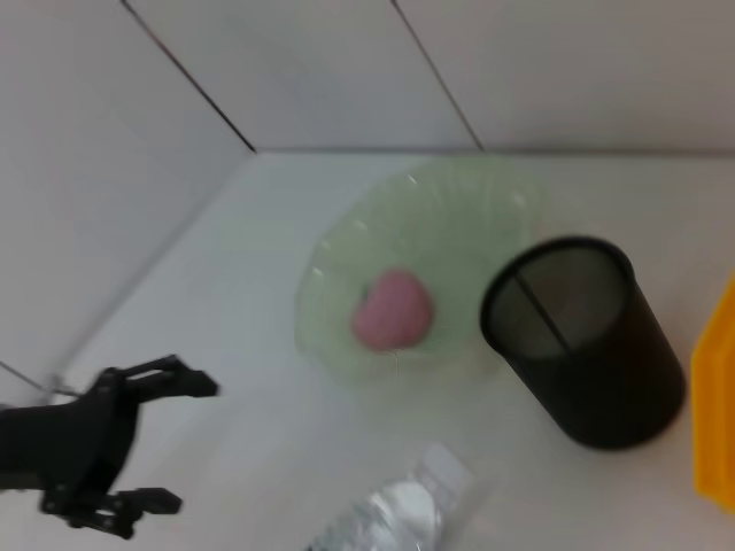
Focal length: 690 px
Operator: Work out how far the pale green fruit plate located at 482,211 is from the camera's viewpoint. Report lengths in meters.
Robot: 0.577 meters
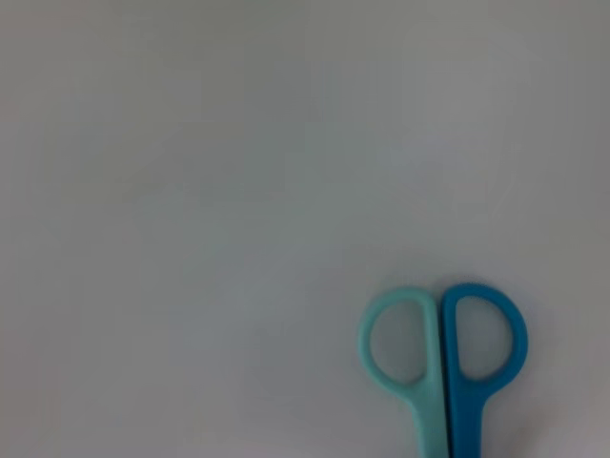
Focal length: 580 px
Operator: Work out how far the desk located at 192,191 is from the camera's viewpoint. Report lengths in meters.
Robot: 0.196 meters
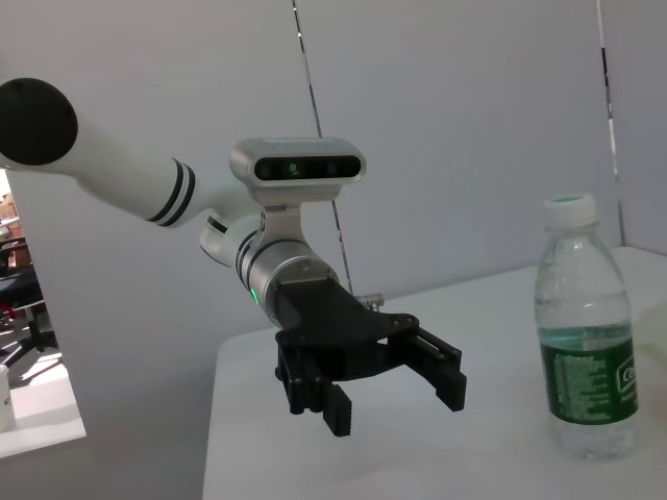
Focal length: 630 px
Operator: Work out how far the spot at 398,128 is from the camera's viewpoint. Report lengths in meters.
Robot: 0.883 meters
